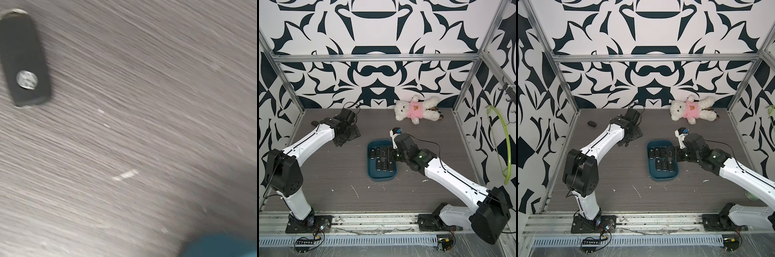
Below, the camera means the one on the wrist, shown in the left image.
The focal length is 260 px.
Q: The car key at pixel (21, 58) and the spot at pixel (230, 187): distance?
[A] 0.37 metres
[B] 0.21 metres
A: B
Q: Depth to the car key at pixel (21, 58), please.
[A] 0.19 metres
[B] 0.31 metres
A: A
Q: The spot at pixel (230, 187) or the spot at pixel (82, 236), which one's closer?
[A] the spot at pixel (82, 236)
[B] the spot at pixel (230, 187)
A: A
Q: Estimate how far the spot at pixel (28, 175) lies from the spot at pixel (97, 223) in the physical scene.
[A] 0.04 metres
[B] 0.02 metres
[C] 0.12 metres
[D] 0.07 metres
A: D
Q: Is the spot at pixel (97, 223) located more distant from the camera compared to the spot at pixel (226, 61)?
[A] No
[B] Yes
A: A
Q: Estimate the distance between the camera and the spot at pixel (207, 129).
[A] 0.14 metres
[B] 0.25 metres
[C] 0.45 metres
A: B
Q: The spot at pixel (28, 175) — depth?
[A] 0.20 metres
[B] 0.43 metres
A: A
